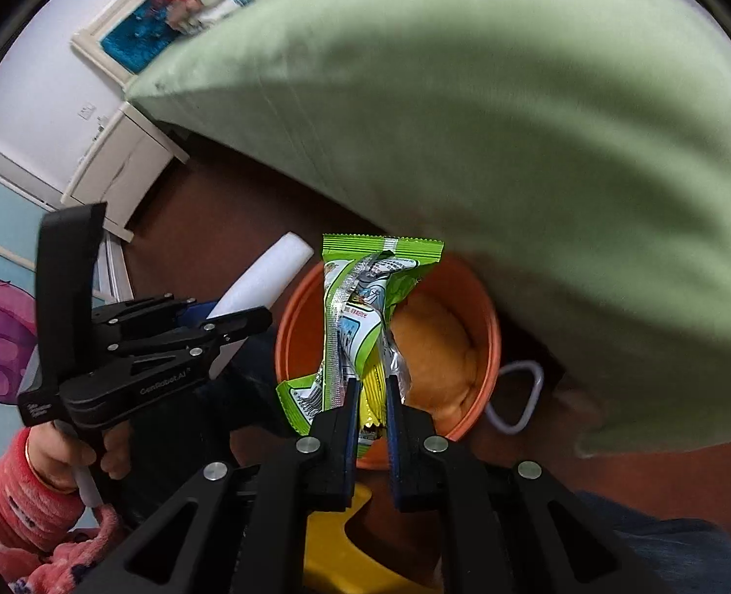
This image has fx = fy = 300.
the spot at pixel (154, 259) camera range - 103.8 centimeters.
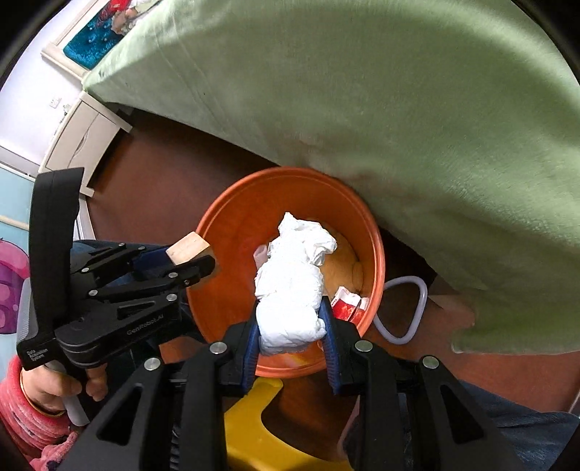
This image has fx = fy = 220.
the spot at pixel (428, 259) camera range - 21.0 centimeters.
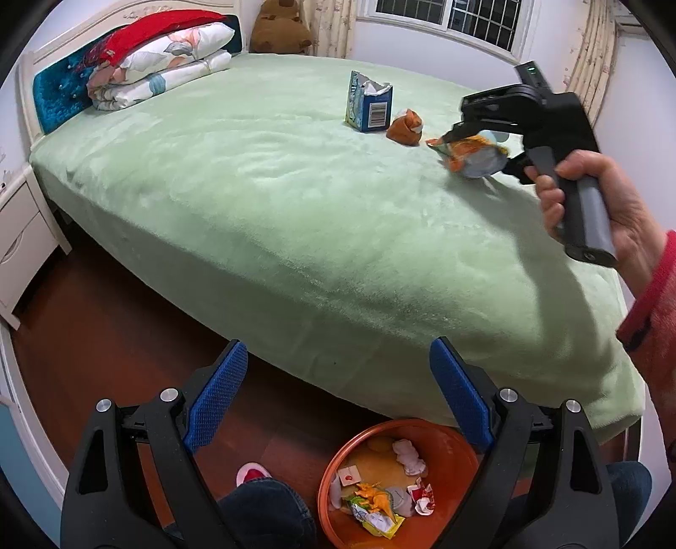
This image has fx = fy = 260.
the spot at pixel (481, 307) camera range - 16.6 centimeters.
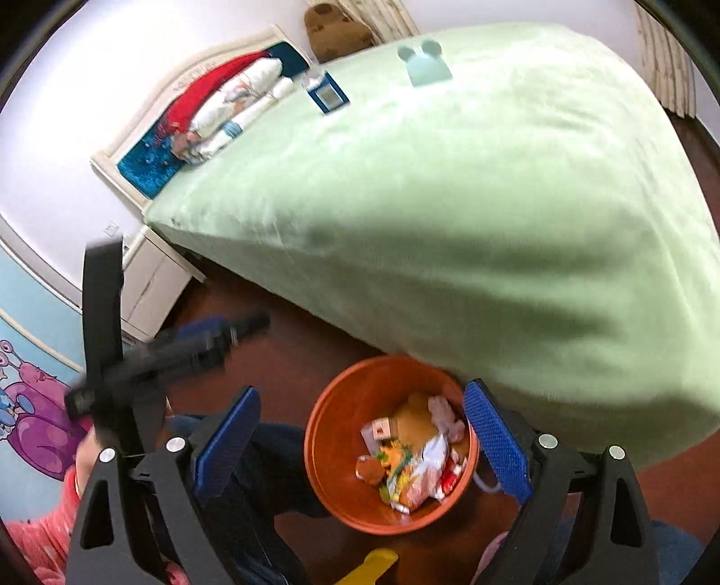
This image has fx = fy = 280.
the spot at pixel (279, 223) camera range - 26.5 centimeters.
